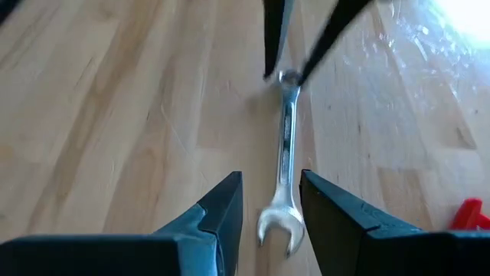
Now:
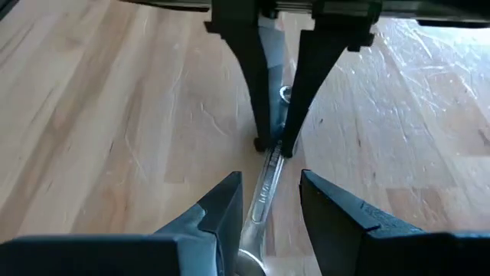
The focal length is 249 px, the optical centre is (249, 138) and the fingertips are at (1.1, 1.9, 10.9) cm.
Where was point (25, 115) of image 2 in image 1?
[69, 80]
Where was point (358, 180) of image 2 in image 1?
[356, 158]
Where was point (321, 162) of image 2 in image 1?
[326, 141]
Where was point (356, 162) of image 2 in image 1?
[355, 144]
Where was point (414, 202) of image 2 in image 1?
[398, 180]
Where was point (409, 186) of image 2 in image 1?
[396, 167]
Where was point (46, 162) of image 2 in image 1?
[92, 122]
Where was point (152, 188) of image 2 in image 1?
[186, 152]
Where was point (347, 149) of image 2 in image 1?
[349, 132]
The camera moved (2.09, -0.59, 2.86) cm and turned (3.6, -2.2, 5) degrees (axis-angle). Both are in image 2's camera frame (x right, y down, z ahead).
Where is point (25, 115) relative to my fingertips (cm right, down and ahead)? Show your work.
In image 1: (69, 80)
Lens distortion: small
Without the rotation = (69, 80) rotated by (-3.6, 2.2, -5) degrees = (81, 112)
Disparity in x = 81 - 25 = 56 px
Pixels from centre = 81 - 249 = -168 px
Depth = (focal length * move right - pixels from centre * move ahead) / disparity = (249 * 2.09 - (-168) * 2.86) / 56 = (520.41 - (-480.48)) / 56 = 1000.89 / 56 = 17.9 cm
Right of the camera ≈ -16.3 cm
Down from the camera ≈ -1.7 cm
Offset = (right, down, depth) - fingertips = (-16.3, -1.7, 17.9) - (1.1, 1.9, 10.9) = (-17.4, -3.6, 7.0) cm
Between the fingers? no
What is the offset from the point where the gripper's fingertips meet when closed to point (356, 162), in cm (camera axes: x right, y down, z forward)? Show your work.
In image 1: (355, 144)
Lens distortion: small
Without the rotation = (355, 144) rotated by (-3.6, 2.2, -5) degrees = (368, 150)
Disparity in x = 368 - 356 = 12 px
Pixels from centre = 368 - 249 = 119 px
Depth = (focal length * move right - pixels from centre * move ahead) / disparity = (249 * 2.09 - 119 * 2.86) / 12 = (520.41 - 340.34) / 12 = 180.07 / 12 = 15.0 cm
Right of the camera = (x - centre x) * depth / focal length = (356 - 249) * 15.0 / 249 = 6.4 cm
Down from the camera = (y - centre y) * depth / focal length = (162 - 138) * 15.0 / 249 = 1.4 cm
Offset = (right, down, depth) - fingertips = (6.4, 1.4, 15.0) - (1.1, 1.9, 10.9) = (5.3, -0.5, 4.1) cm
Between the fingers? no
